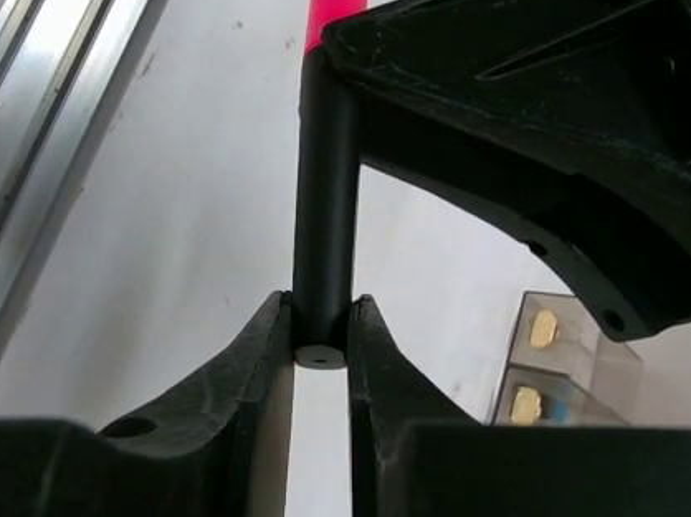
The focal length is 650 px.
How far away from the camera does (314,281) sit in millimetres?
141

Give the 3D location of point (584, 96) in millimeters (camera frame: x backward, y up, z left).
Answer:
(-148, 38, -56)

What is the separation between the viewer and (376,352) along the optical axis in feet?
0.346

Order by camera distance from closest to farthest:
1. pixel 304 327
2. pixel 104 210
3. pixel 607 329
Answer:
pixel 304 327 → pixel 607 329 → pixel 104 210

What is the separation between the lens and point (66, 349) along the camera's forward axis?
31.4cm

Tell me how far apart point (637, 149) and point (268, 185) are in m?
0.281

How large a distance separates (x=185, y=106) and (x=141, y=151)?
0.123 ft

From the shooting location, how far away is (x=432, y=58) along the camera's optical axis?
14.8cm

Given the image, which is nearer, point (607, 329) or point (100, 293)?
point (607, 329)

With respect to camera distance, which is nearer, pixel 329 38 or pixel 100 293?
pixel 329 38

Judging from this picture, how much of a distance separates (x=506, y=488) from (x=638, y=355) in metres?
0.853

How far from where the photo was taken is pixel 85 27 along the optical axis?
0.305 metres

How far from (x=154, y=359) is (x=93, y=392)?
0.036m

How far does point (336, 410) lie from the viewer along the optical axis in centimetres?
46.4

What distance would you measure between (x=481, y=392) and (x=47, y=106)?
1.517ft

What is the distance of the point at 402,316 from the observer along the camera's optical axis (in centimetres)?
51.4

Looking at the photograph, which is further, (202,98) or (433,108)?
(202,98)

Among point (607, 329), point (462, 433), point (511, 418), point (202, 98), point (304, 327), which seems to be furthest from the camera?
point (511, 418)

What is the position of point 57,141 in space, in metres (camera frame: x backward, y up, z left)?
(-0.300, 0.055, 0.135)

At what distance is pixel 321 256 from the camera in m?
0.142

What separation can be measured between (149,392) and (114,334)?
0.040m

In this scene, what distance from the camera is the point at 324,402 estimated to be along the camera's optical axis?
0.454 m

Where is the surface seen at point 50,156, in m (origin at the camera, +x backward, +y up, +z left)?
(-0.299, 0.048, 0.138)
